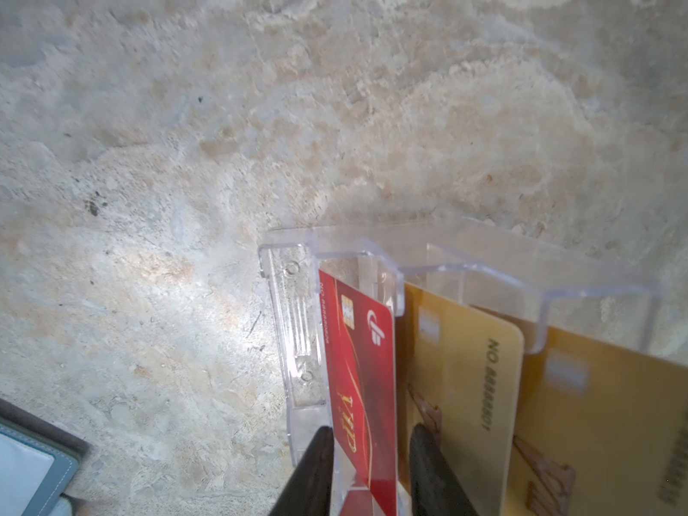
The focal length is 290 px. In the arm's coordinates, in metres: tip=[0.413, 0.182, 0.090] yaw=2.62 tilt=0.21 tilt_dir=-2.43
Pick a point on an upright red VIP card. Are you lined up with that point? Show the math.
Upright red VIP card: at (360, 379)
Going straight down, the gripper lands at: (359, 409)
Gap right in the picture: about 0.000 m
Gap up in the picture: about 0.010 m
Picture right, in the arm's axes = (cos(yaw), sin(yaw)) = (cos(2.62), sin(2.62)) = (-0.867, 0.498)
Picture up, in the arm's axes = (-sin(yaw), cos(yaw)) = (-0.498, -0.867)
Move = gap right * picture right + gap up * picture up = 0.000 * (-0.867, 0.498) + 0.010 * (-0.498, -0.867) = (-0.005, -0.009) m
Goal = tip + move = (0.413, 0.182) + (-0.005, -0.009) = (0.408, 0.173) m
Length of the move = sqrt((-0.005)^2 + (-0.009)^2) = 0.010 m
Lined up (within 0.02 m)? 0.010 < 0.02, so yes
